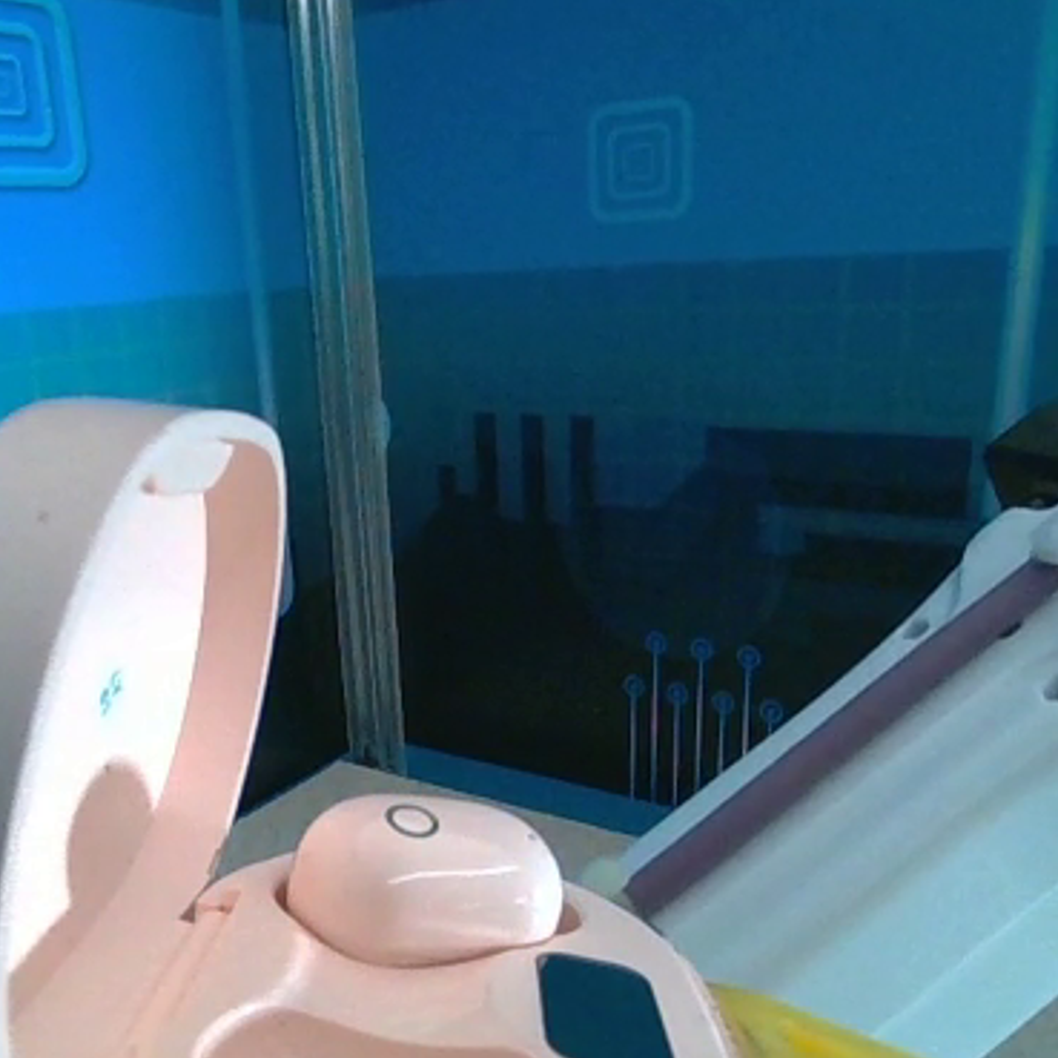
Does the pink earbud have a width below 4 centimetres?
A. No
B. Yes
B. Yes
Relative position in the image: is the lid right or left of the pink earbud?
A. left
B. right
A. left
